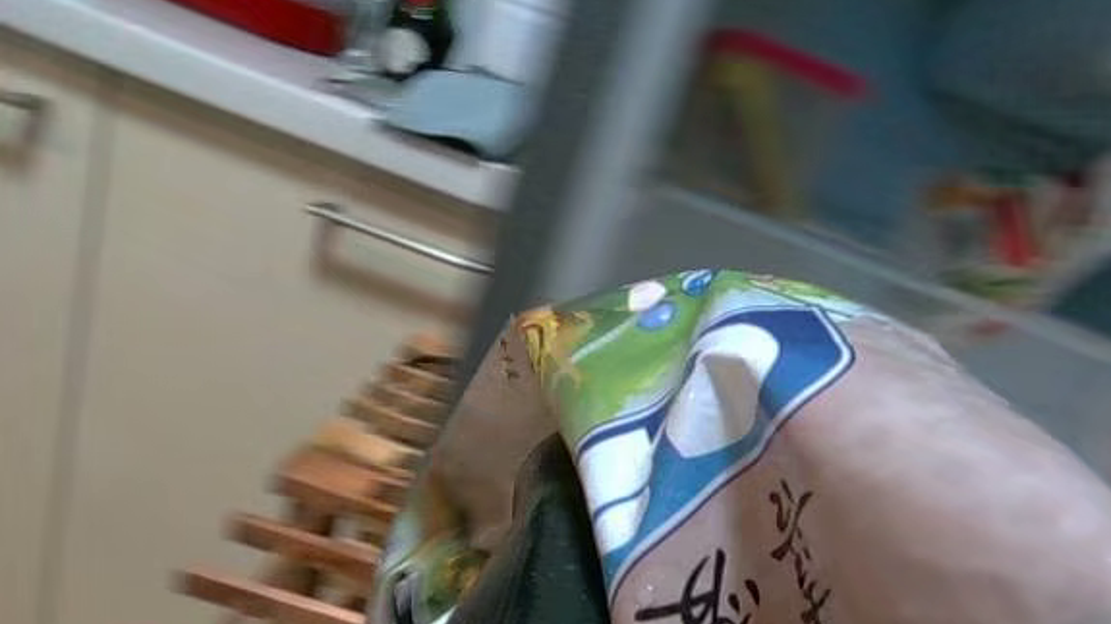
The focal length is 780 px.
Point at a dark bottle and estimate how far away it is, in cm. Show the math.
Location: (418, 35)
Opposite edges: (394, 4), (452, 25)
Span in pixels = sqrt((452 - 394)^2 + (25 - 4)^2) = 62 px
Physical span: about 7.5 cm
Distance = focal length * physical span / span in pixels = 780 * 7.5 / 62 = 94.4 cm
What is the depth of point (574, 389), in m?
0.08
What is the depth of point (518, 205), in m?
0.24
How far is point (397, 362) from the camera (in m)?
0.70
